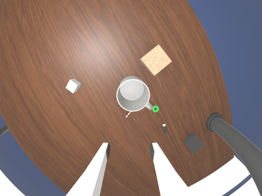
<question>Work out how far the box at <155, 60> is from the camera's viewpoint. Use m.</question>
<answer>~0.364 m</answer>
<question>Taking depth into account, what's the distance between point <231, 152> and the battery at <164, 128>? Use m.</question>
<answer>~0.545 m</answer>
<question>Camera-to-gear at <156, 109> range? Use m.</question>
<answer>~0.448 m</answer>
